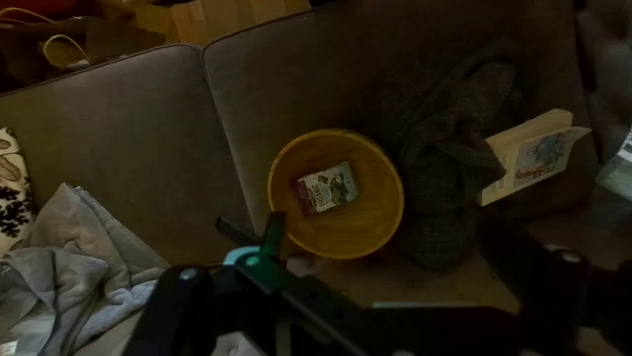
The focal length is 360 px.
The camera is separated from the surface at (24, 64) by 102.0 cm.
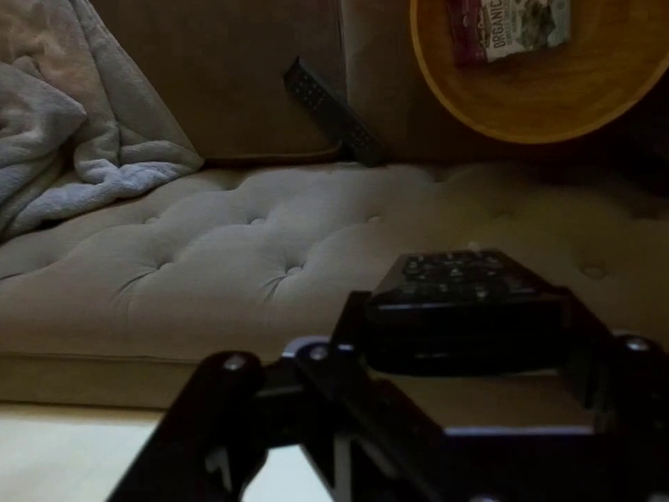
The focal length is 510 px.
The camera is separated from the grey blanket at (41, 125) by 75.4 cm.
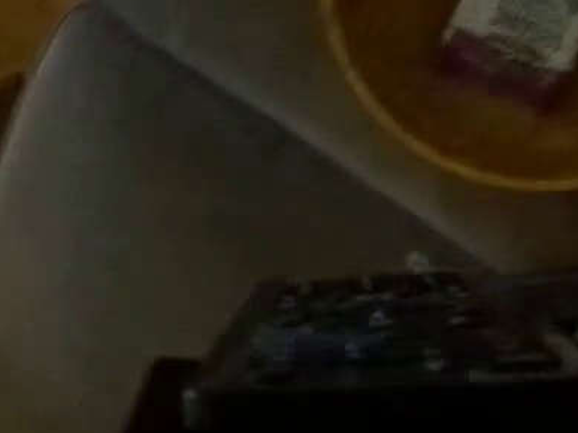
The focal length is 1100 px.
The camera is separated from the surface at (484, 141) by 80.4 cm.
